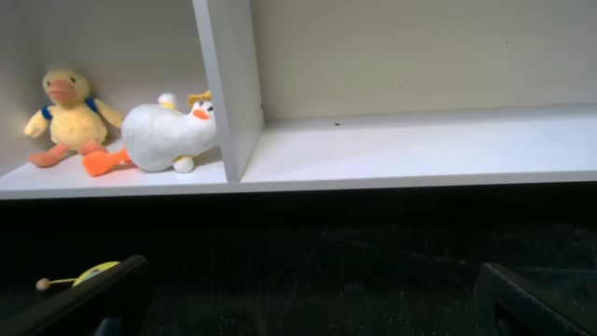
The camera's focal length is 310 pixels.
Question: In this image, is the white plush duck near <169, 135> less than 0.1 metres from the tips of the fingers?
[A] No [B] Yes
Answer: A

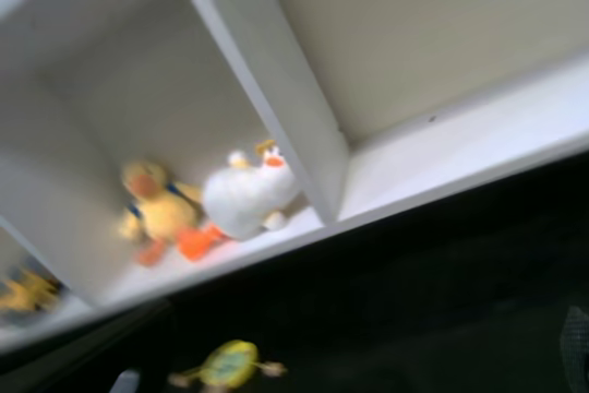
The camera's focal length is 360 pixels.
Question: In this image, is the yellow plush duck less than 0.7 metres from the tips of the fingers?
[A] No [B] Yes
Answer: B

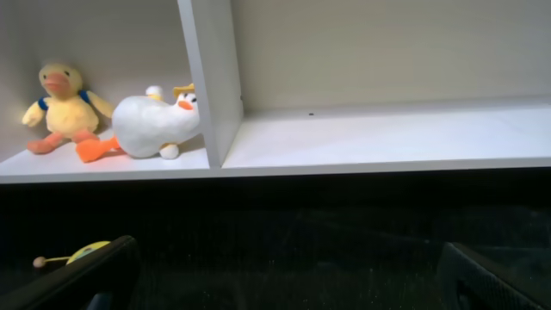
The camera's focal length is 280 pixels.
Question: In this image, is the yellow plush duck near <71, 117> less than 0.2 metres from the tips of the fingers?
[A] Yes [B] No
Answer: B

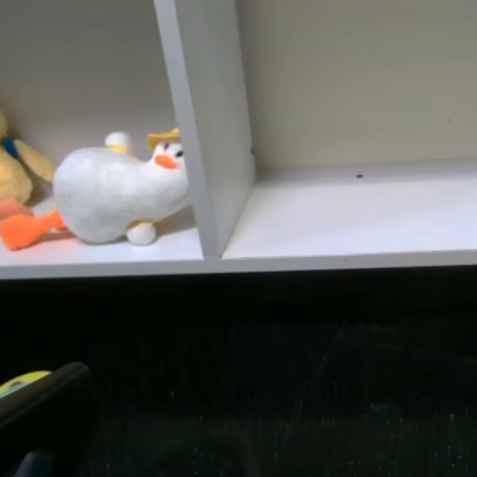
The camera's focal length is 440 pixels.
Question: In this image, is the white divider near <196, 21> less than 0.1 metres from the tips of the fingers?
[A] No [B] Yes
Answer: A

